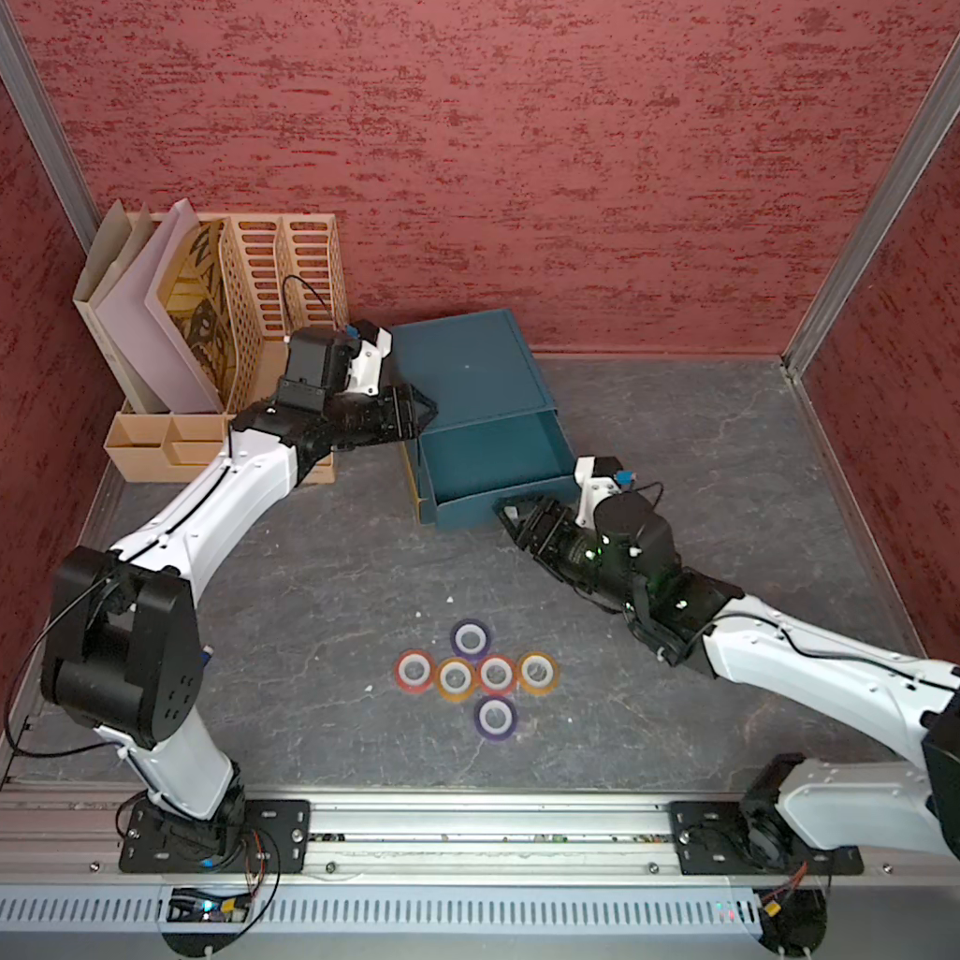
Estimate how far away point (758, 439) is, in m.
1.126
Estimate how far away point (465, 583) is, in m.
0.957
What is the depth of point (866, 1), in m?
0.816
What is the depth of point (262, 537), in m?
1.002
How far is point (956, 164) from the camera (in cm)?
89.5
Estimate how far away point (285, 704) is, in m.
0.852
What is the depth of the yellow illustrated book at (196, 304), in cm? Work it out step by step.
True size ≈ 22.5 cm
Edge pixels: (189, 229), (204, 380)
Size in pixels = √((204 - 189)² + (380 - 229)²) = 152 px
Focal length ≈ 680 px
Distance = focal length × true size / size in pixels = 680 × 22.5 / 152 = 100.7 cm
